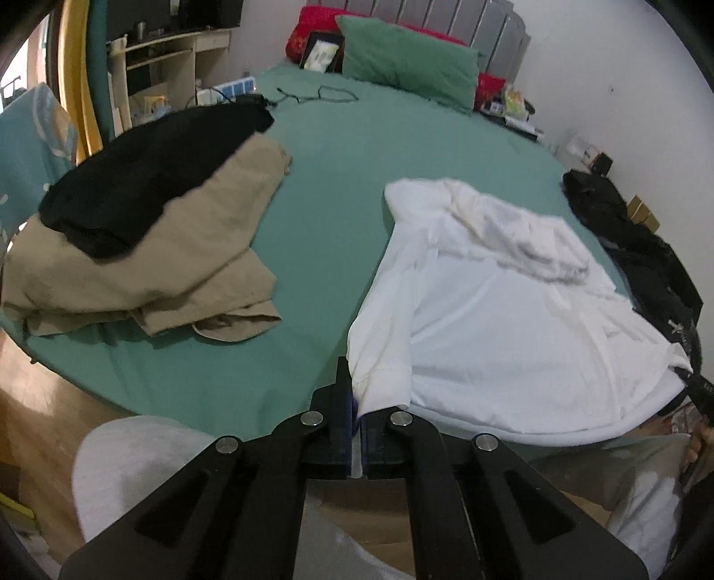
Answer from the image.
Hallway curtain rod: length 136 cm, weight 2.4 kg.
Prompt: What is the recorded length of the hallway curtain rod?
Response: 136 cm

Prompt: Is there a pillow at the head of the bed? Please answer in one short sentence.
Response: Yes, there is a pillow at the head of the bed.

Prompt: Can you tell how far the white garment at (491, 321) is from the camera? [centimetres] No need to be exact. Don't use digits.
Response: twenty-four centimetres

Prompt: What's the z-distance of pixel (292, 187) from the camera? [centimetres] No need to be exact. Don't use digits.
Response: thirty-five centimetres

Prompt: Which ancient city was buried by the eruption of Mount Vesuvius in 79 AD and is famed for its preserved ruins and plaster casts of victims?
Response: Pompeii

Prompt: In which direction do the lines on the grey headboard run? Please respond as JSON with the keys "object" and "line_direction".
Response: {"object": "headboard", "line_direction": "vertical"}

Prompt: Is distance camera to the green bed at (330, 188) smaller than 50 centimetres?
Response: yes

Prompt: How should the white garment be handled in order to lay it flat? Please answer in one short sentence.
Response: Grasp it gently by its edges and draw the fabric outward to smooth out the wrinkles.

